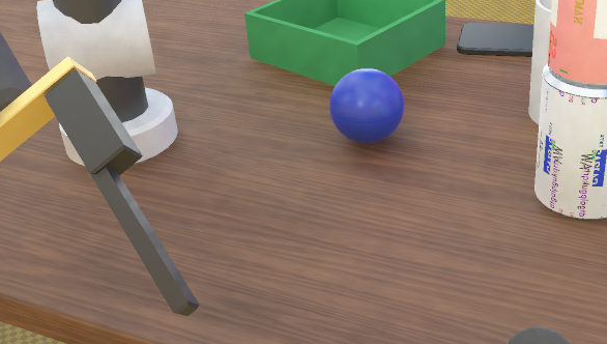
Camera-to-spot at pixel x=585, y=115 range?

~53.6 centimeters

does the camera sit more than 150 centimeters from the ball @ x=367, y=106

No

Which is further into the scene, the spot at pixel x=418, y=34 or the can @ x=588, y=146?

The spot at pixel x=418, y=34

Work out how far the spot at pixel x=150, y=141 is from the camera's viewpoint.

~71.1 centimeters

